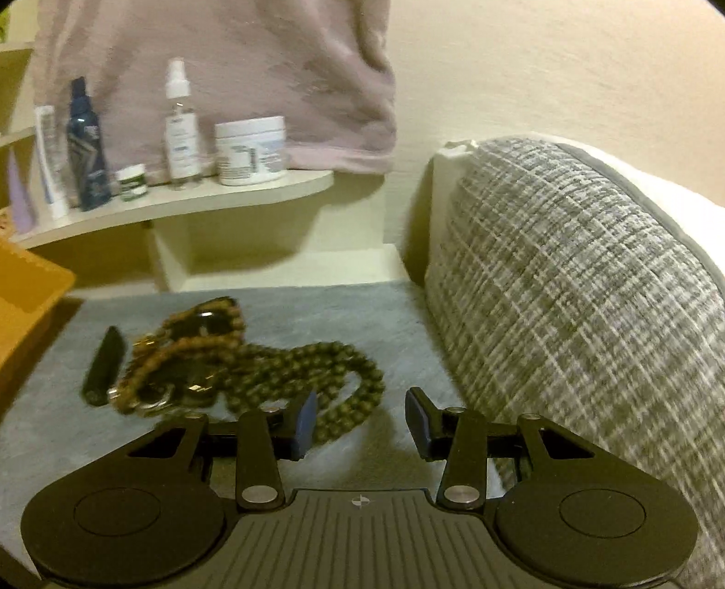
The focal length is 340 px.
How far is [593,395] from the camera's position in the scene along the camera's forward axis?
11.6 cm

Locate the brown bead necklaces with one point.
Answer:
[278, 362]

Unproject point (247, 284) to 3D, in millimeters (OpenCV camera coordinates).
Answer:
(-112, -10, 324)

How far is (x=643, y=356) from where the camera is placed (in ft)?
0.331

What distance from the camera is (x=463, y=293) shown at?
0.210 metres

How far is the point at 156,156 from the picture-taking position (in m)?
0.289

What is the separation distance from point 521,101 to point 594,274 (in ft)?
1.002

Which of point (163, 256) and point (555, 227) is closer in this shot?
point (555, 227)

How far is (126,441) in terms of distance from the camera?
156 mm

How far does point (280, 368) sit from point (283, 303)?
90 mm

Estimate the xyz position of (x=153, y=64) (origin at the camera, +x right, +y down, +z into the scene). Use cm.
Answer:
(-20.5, -23.4, 23.9)

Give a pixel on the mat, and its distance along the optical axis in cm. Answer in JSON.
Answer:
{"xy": [315, 307], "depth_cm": 27.4}

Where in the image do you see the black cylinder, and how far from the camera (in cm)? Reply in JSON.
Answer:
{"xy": [105, 362], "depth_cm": 19.5}

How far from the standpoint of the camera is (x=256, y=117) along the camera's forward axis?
0.285 metres

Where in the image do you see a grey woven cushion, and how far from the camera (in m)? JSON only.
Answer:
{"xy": [568, 293], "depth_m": 0.140}

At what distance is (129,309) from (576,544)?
0.348 metres

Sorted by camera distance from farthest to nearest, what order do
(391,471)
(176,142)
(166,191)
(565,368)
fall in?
(166,191) > (176,142) > (391,471) > (565,368)

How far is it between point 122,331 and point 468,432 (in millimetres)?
289

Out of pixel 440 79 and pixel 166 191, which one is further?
pixel 440 79

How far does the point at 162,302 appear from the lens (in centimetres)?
28.2

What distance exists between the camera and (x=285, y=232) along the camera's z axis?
0.364 m
